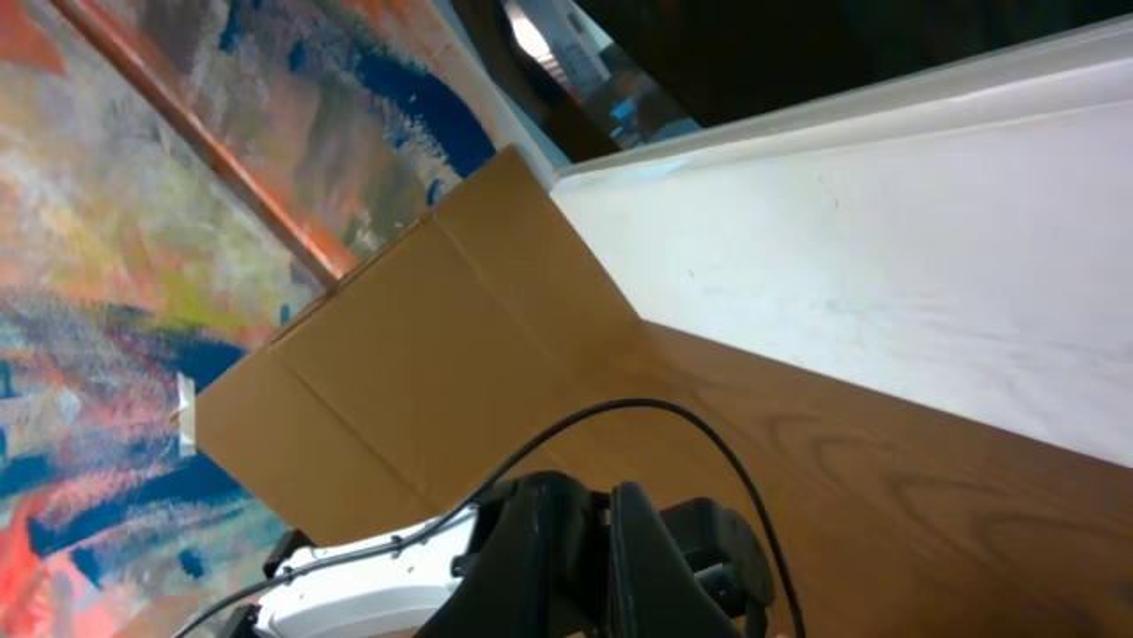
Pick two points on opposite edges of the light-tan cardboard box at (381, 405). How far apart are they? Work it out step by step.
True size ≈ 80.3 cm
Opposite edges: (264, 500), (583, 244)
Size in pixels = √((583 - 264)² + (500 - 244)²) = 409 px
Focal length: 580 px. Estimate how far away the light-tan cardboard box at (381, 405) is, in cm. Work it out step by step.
Depth = focal length · true size / size in pixels = 580 · 80.3 / 409 = 113.9 cm
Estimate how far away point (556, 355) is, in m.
1.238
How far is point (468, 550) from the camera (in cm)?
34.5
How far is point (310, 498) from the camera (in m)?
1.114
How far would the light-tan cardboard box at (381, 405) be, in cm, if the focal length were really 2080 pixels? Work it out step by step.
Depth = focal length · true size / size in pixels = 2080 · 80.3 / 409 = 408.4 cm
